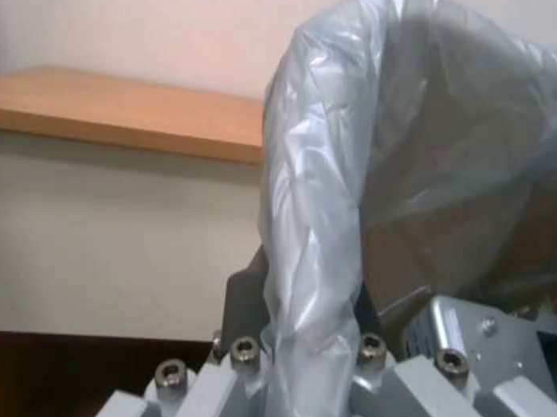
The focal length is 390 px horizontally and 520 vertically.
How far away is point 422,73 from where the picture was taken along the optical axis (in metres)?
0.154

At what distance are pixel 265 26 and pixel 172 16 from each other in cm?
15.5

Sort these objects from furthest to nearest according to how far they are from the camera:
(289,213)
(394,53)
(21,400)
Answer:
1. (21,400)
2. (394,53)
3. (289,213)

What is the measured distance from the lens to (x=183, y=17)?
63.4 cm

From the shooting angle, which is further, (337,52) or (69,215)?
(69,215)

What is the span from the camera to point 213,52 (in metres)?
0.658

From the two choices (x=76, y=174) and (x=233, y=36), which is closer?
(x=76, y=174)

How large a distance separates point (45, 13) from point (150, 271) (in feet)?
1.380

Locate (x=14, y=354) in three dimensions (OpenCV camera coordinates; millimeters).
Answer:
(-360, 150, 501)

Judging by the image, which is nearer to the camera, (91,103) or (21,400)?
(91,103)

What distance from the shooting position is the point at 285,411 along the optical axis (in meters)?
0.093

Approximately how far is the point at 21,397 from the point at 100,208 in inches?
13.33

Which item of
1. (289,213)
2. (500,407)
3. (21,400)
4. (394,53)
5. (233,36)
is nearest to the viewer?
(500,407)

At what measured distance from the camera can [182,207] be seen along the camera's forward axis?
36.1 centimetres

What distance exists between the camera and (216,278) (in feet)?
1.265

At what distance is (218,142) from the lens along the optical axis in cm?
34.4

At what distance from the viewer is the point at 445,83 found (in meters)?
0.157

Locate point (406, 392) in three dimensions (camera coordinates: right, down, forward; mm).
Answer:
(28, 30, 85)

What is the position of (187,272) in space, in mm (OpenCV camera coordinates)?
(-90, 48, 378)

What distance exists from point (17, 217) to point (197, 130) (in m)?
0.171

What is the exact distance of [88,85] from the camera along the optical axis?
0.489 meters

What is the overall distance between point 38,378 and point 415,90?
2.148 feet

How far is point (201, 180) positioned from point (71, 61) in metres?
0.396
